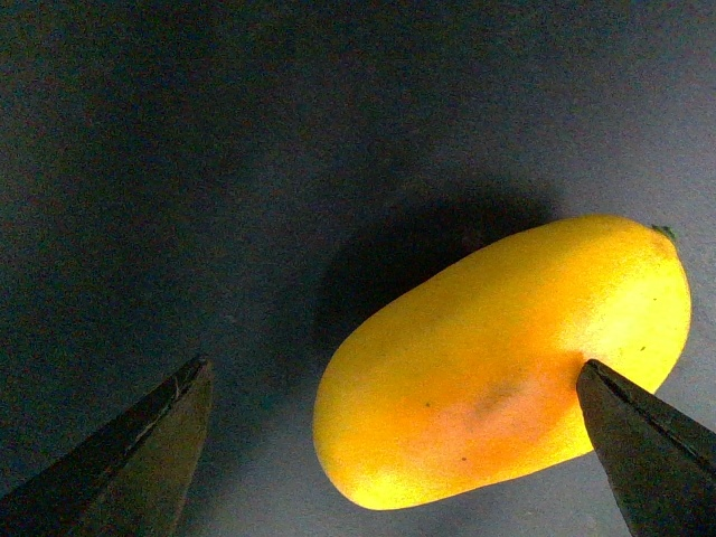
The in-plane displacement between the gripper axis and the plain yellow-orange mango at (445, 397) amounts to 0.5 inches to the right and 0.2 inches down.
